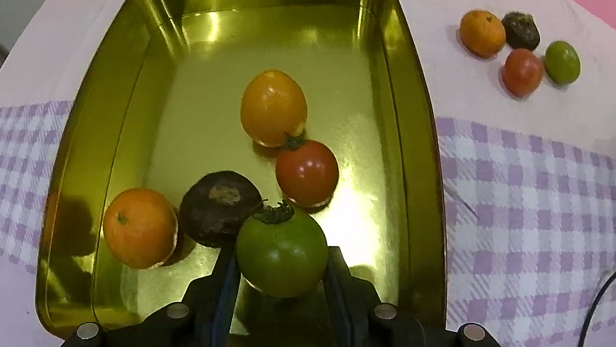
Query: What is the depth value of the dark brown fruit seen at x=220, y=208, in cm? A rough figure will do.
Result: About 13 cm
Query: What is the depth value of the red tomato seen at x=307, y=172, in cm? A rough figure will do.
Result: About 13 cm
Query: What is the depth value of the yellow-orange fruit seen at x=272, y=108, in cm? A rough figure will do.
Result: About 14 cm
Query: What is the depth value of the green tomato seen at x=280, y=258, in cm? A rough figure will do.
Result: About 10 cm
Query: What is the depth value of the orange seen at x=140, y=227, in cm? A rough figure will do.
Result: About 13 cm
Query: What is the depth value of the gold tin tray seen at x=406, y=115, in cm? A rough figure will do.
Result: About 14 cm
